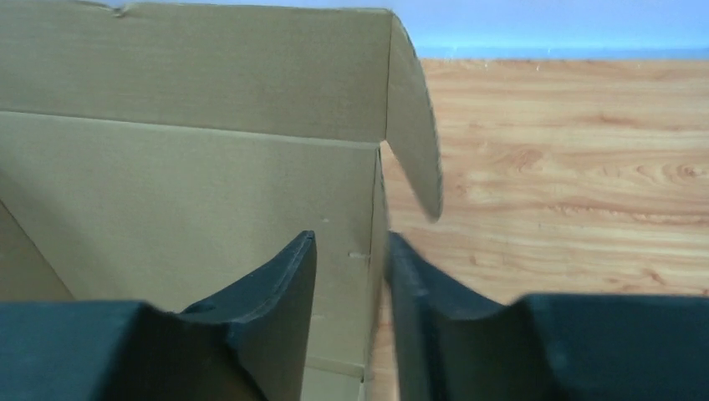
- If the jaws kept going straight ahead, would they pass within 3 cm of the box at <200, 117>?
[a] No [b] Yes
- [a]
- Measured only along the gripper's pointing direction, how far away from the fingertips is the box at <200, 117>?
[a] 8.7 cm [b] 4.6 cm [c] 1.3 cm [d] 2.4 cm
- [b]
